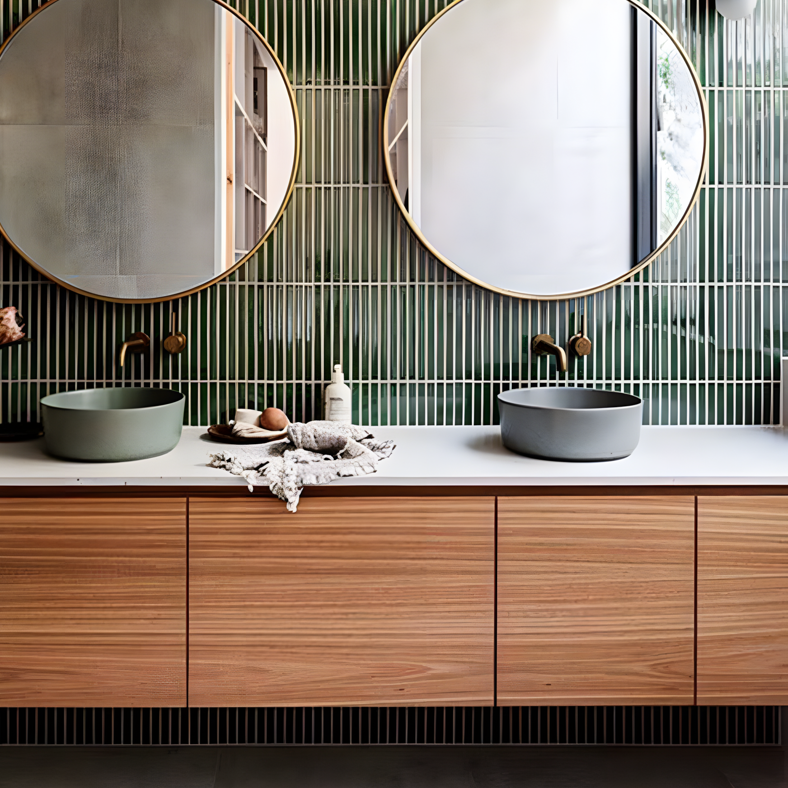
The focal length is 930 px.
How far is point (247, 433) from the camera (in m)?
2.31
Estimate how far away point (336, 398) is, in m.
2.42
